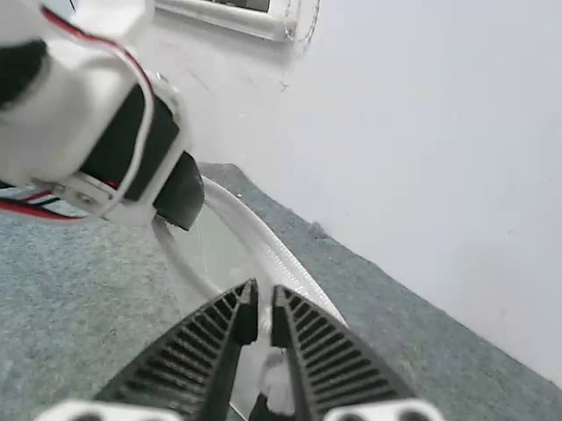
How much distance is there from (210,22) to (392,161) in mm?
421

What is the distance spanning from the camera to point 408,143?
482 millimetres

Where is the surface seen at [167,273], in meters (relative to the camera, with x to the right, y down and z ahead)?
(-0.124, 0.069, 0.436)

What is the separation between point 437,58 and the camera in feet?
1.460

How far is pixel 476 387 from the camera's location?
1.306 feet

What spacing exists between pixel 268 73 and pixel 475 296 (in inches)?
17.38

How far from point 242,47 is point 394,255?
426 millimetres

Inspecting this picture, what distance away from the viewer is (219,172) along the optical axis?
696mm

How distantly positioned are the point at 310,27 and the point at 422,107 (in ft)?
0.695

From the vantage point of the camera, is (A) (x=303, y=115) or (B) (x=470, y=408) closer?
(B) (x=470, y=408)

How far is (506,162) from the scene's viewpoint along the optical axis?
1.321 feet

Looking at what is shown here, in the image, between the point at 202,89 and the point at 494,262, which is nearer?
the point at 494,262

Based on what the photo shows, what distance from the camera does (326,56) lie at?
21.74 inches

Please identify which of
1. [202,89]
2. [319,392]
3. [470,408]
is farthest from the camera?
[202,89]

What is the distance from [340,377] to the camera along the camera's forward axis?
87 mm

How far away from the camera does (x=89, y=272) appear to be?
413 mm

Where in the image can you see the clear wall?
(264, 246)

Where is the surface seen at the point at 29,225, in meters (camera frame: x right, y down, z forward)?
(-0.285, 0.017, 0.459)
